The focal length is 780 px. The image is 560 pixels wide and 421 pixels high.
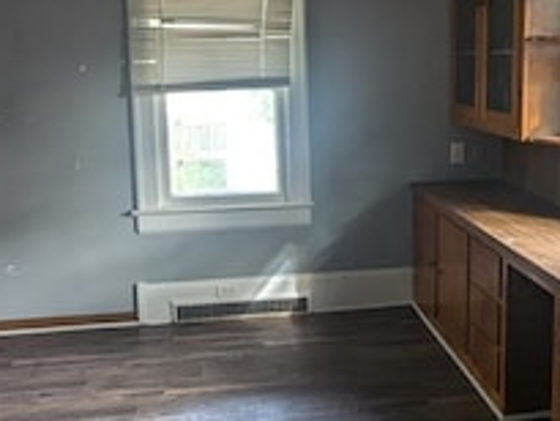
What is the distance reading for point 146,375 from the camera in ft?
12.9

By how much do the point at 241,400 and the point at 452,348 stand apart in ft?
3.60

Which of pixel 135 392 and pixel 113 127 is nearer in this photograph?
pixel 135 392

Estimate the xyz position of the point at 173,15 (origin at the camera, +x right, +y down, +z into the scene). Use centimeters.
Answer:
(-55, -106, 433)

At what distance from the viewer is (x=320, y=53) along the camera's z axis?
175 inches

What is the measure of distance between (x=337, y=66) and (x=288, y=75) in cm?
28

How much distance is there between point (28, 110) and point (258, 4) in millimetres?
1350

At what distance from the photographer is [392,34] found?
443 centimetres

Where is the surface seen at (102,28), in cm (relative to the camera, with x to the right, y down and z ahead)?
(-92, -98, 436)

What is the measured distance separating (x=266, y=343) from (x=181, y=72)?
1.54 m

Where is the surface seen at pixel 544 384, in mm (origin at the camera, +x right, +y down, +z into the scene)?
(1111, 721, 3154)

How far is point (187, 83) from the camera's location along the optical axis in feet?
14.5

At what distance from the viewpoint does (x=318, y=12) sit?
14.4ft

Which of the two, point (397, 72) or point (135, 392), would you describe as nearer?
point (135, 392)

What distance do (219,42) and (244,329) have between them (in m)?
1.59

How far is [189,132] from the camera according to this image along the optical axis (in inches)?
179

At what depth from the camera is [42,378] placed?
3.96 metres

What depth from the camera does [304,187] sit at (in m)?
4.58

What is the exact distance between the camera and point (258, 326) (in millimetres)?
4499

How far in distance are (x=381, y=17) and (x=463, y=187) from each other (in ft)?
3.54
